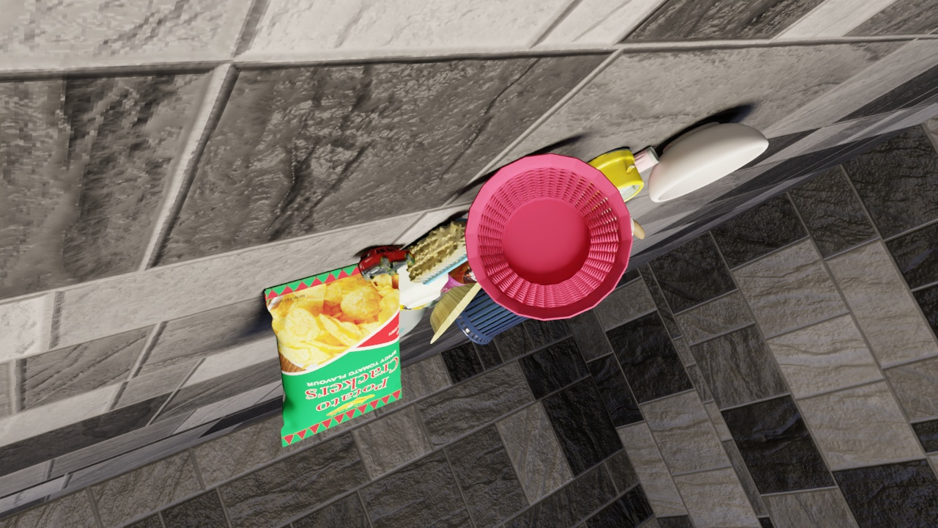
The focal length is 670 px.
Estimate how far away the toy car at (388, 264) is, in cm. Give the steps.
Opposite edges: (357, 266), (410, 253)
True size parallel to the image plane ≈ 7.1 cm
Size in the image = √((410 - 357)² + (266 - 253)²) = 55 px
Distance from the camera = focal length × true size / size in the image = 670 × 7.1 / 55 = 86.5 cm
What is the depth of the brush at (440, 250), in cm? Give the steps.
Opposite edges: (465, 217), (411, 281)
True size parallel to the image plane ≈ 11.3 cm
Size in the image = √((465 - 411)² + (281 - 217)²) = 84 px
Distance from the camera = focal length × true size / size in the image = 670 × 11.3 / 84 = 90.1 cm
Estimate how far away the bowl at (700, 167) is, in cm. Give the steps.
Opposite edges: (647, 190), (764, 136)
True size parallel to the image plane ≈ 18.9 cm
Size in the image = √((764 - 647)² + (190 - 136)²) = 129 px
Distance from the camera = focal length × true size / size in the image = 670 × 18.9 / 129 = 98.2 cm
